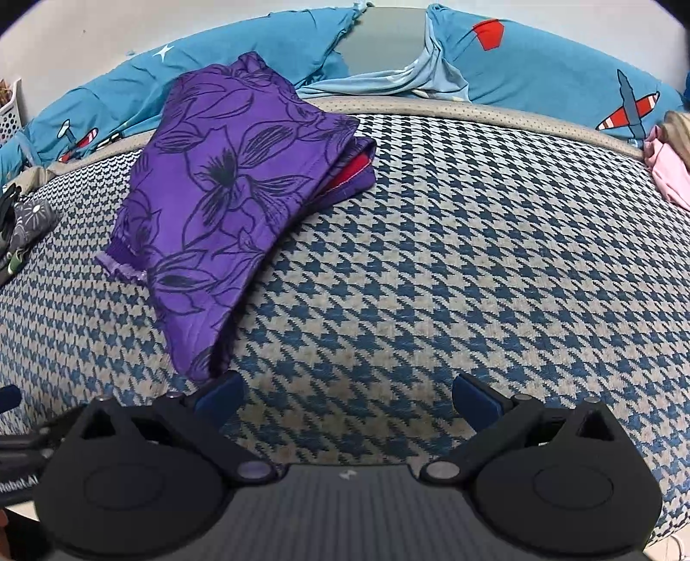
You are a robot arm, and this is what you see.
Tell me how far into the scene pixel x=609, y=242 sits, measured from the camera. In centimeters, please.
Around 24.1 cm.
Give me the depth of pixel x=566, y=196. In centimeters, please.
Roughly 28.3 cm.
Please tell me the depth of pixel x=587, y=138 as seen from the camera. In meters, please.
It's roughly 0.362 m from the lens.
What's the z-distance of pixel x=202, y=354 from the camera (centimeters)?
Around 16.9 cm.
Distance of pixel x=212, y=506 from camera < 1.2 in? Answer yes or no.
No.
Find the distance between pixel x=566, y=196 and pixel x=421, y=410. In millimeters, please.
Straight line: 291 mm.
